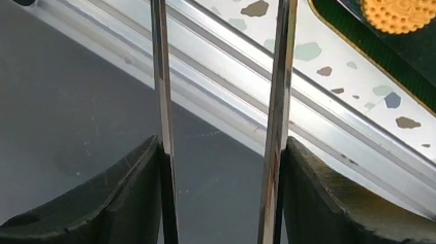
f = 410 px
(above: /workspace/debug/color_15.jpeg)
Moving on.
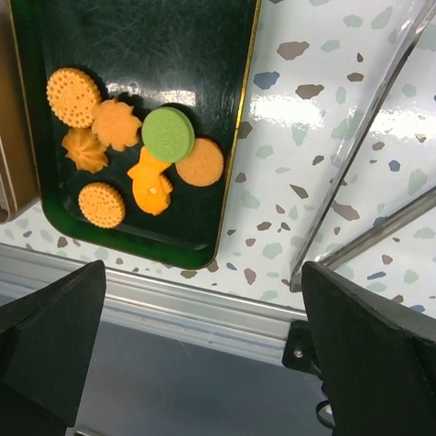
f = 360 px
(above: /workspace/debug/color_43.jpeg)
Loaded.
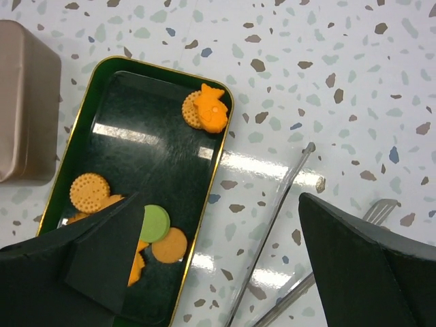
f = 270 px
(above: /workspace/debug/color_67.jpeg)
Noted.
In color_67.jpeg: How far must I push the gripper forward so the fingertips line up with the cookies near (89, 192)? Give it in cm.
10.0 cm
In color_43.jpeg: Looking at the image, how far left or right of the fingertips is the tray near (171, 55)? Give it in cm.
2.4 cm to the left
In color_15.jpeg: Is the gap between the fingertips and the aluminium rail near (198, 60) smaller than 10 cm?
No
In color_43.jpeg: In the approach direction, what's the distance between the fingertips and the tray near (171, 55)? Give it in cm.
18.6 cm
